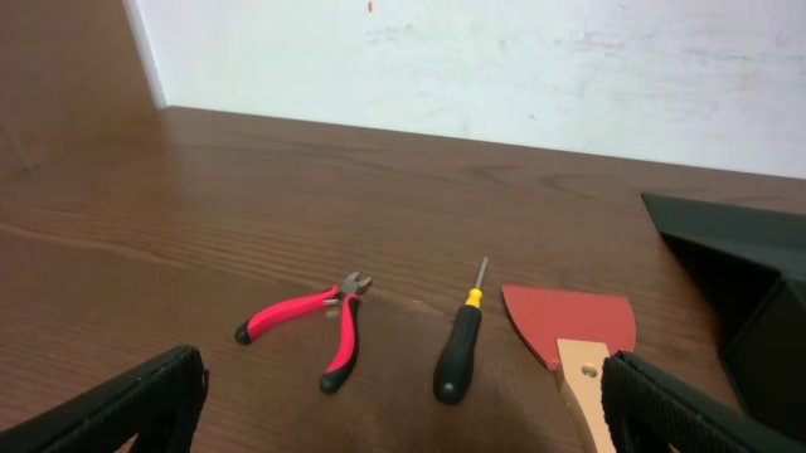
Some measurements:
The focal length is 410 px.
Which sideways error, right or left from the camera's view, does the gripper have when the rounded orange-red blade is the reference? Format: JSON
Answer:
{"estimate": "left"}
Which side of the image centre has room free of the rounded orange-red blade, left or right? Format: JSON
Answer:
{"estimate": "left"}
